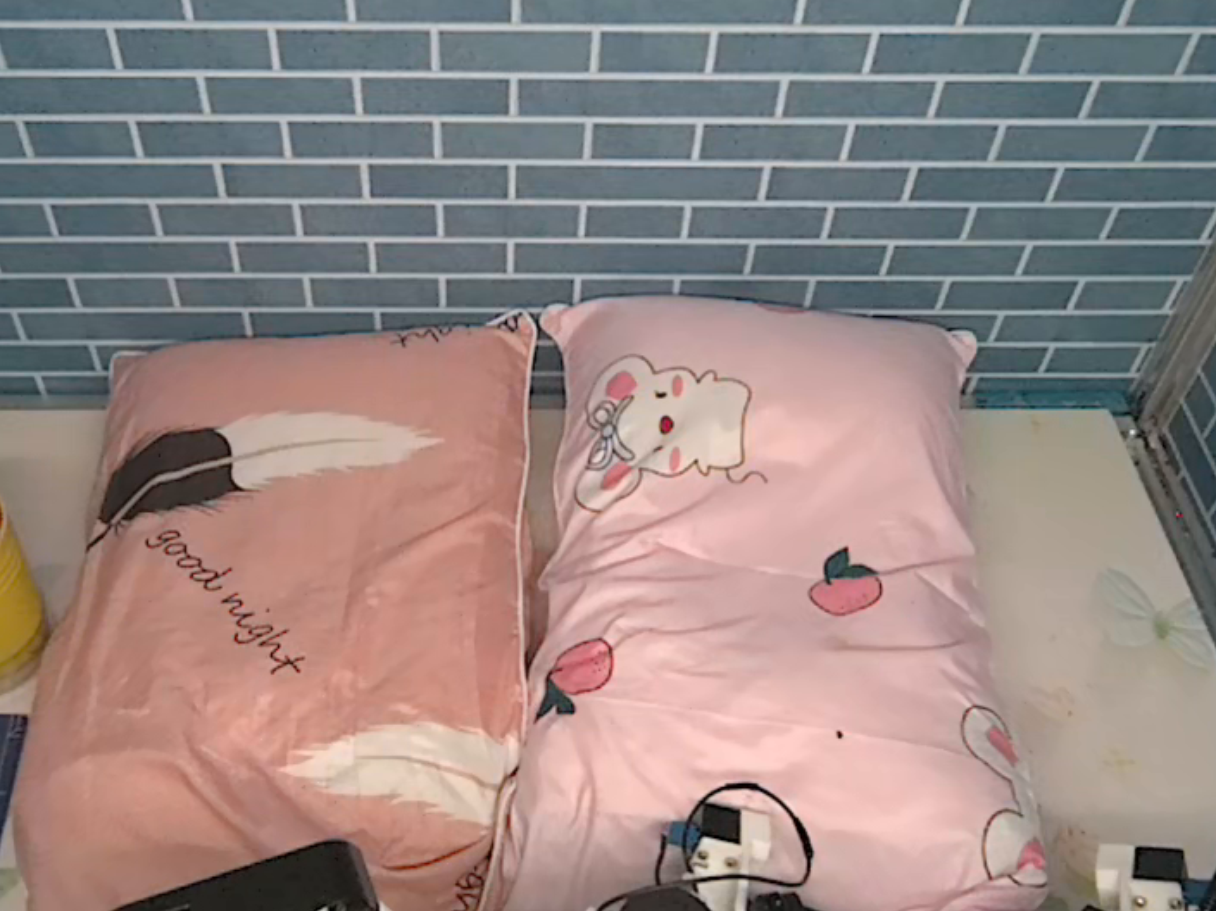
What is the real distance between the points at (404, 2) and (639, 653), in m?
0.52
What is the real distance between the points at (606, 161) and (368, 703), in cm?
49.3
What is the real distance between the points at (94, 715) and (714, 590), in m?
0.47
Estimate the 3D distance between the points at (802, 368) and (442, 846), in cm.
55.8
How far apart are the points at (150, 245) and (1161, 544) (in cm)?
94.1
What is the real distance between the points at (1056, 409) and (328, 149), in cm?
74.5
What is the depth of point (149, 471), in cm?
106.7
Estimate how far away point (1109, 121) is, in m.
1.04
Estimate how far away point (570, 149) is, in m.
1.05
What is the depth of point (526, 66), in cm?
99.8
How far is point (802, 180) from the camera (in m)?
1.08
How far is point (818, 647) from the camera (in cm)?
91.4
